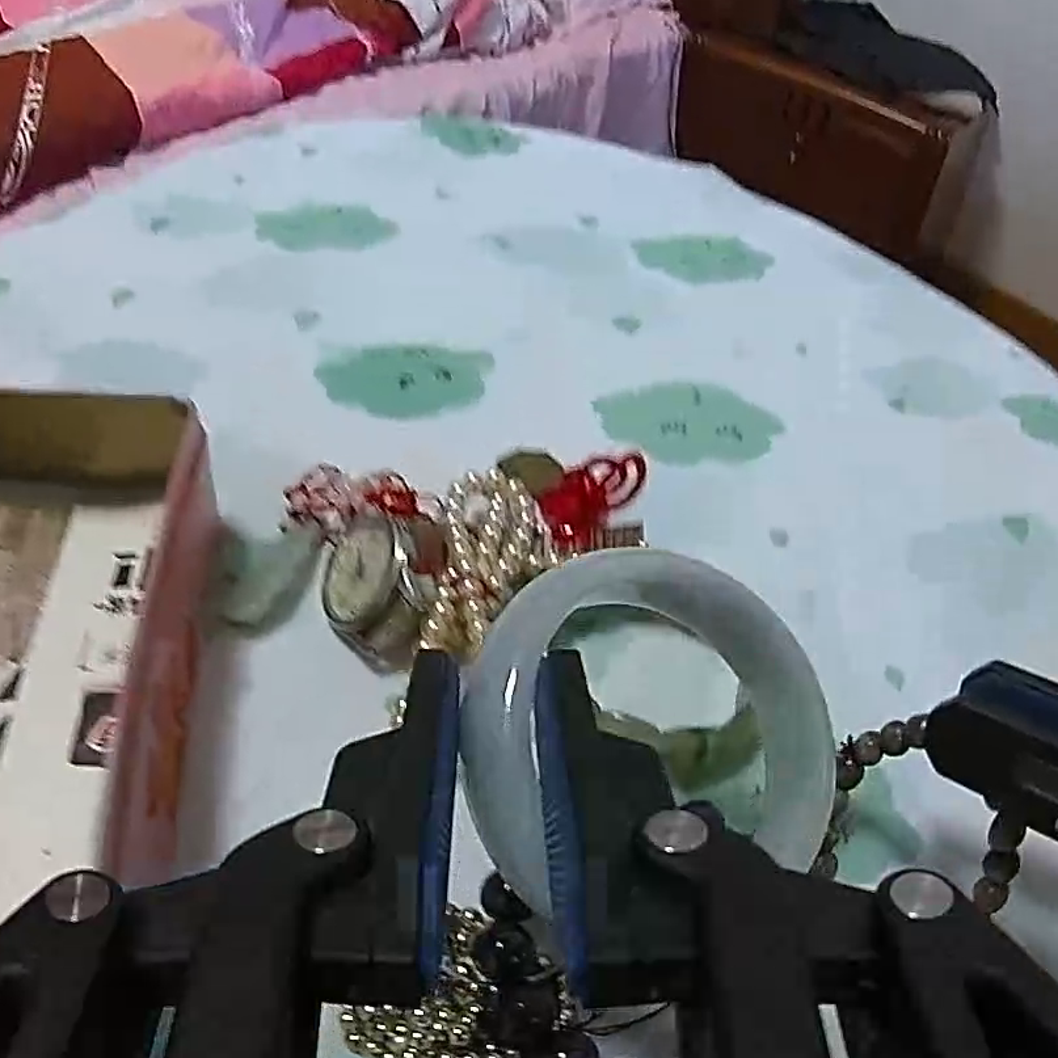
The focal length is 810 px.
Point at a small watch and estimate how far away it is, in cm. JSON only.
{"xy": [375, 589], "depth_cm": 21.3}
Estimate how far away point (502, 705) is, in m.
0.114
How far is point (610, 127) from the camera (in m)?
1.300
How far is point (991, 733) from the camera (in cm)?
12.8
